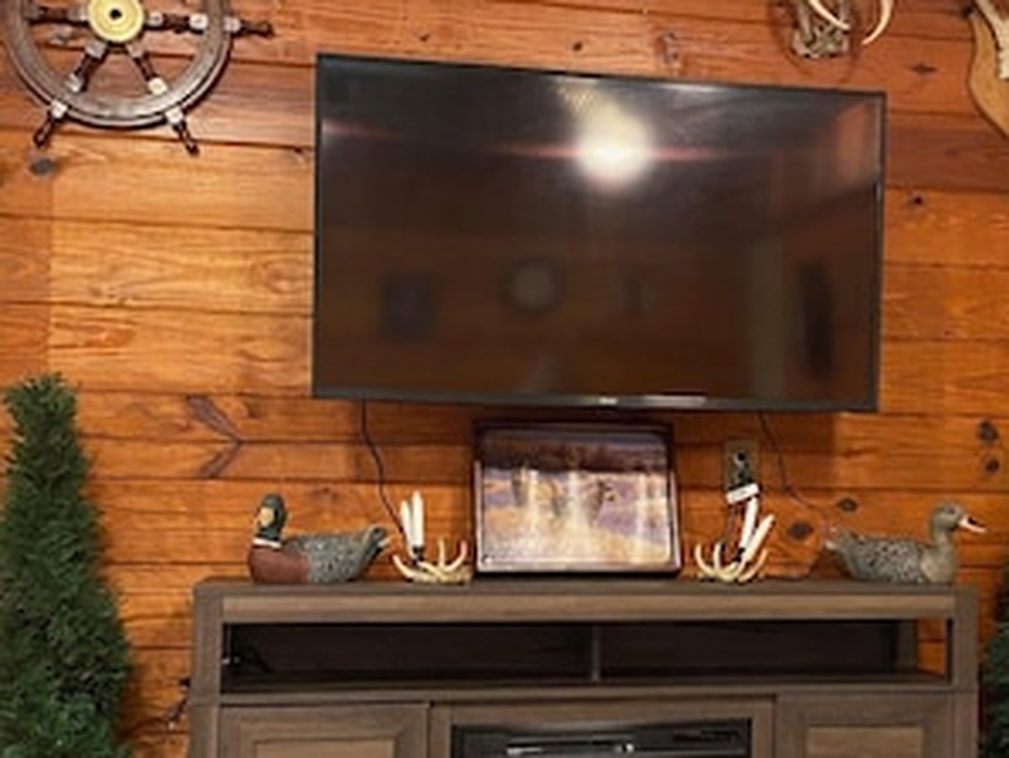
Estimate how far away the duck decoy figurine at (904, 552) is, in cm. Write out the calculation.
Endpoints: (836, 565), (984, 527)
Physical span ~ 31.7 cm
Span in pixels = sqrt((984 - 836)**2 + (565 - 527)**2) = 153 px
Focal length ~ 1640 px
Distance from the camera = focal length * physical span / span in pixels = 1640 * 31.7 / 153 = 339.8 cm
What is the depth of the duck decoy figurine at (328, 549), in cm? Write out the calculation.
Endpoints: (249, 539), (386, 539)
Physical span ~ 26.2 cm
Span in pixels = 386 - 249 = 137 px
Distance from the camera = focal length * physical span / span in pixels = 1640 * 26.2 / 137 = 313.6 cm
